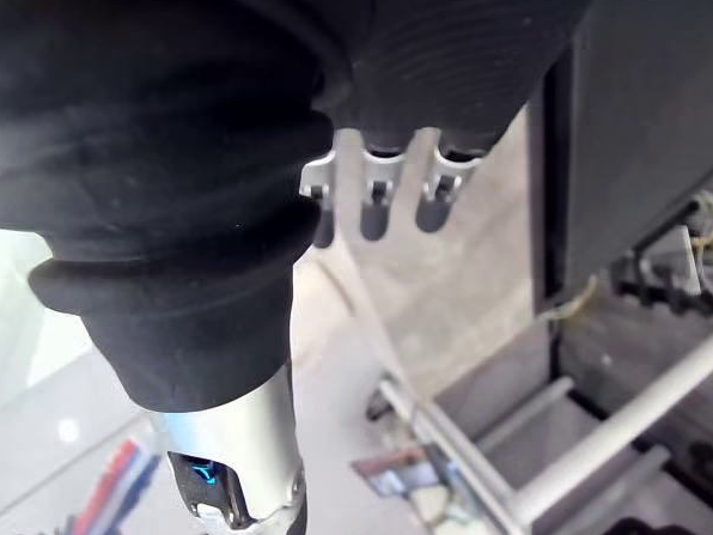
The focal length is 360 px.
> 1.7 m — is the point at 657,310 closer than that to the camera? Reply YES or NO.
YES
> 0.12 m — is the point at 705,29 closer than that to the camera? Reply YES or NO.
NO
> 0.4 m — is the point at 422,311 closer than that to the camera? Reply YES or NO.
YES
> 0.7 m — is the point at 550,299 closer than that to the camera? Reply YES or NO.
YES
